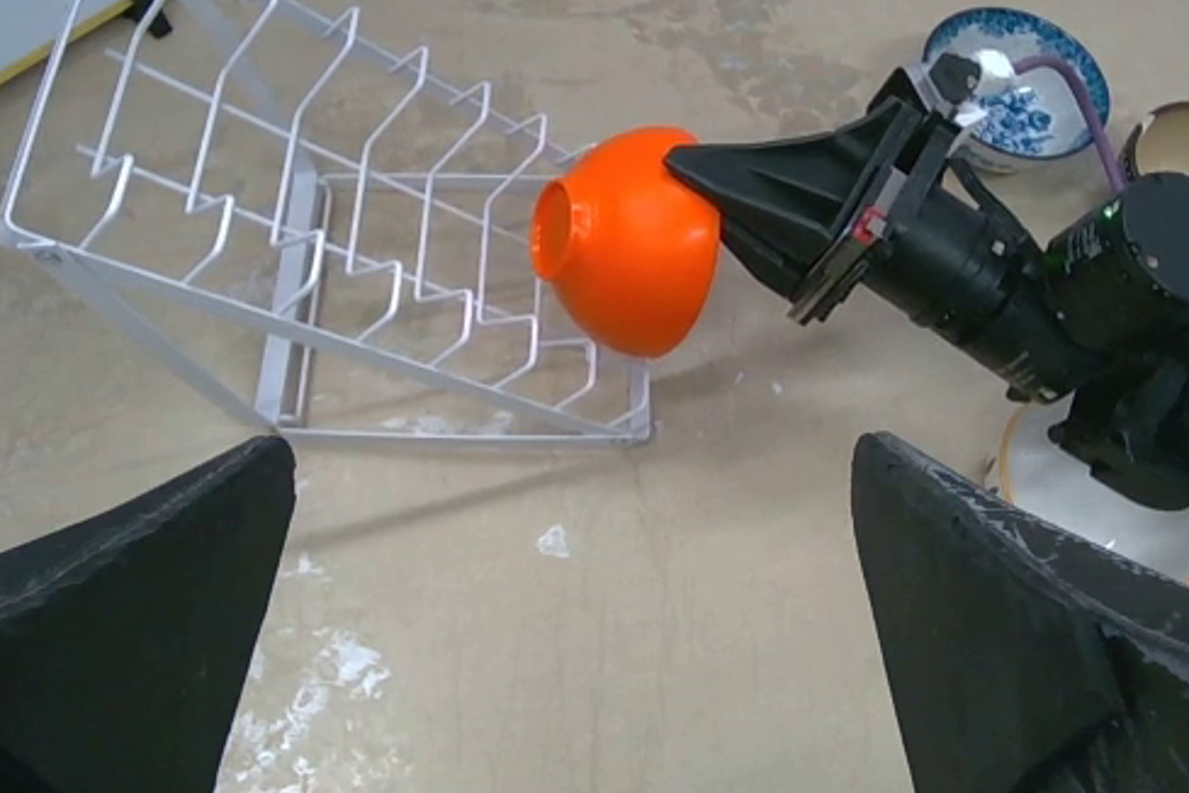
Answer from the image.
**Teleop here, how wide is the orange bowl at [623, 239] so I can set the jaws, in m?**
0.087 m

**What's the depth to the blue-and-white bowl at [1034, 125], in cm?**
61.8 cm

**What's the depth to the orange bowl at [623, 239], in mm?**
402 mm

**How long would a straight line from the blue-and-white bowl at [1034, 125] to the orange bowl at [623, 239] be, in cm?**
35.7 cm

